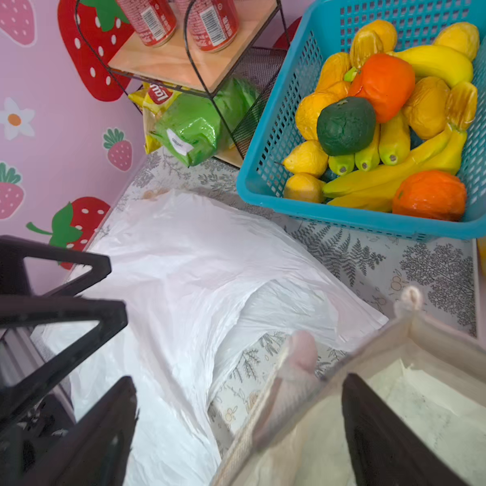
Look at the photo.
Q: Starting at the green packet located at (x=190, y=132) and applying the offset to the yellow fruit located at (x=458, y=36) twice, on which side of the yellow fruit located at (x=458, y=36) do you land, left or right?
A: Right
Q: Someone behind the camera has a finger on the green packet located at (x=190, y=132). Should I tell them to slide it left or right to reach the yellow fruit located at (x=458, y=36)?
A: Right
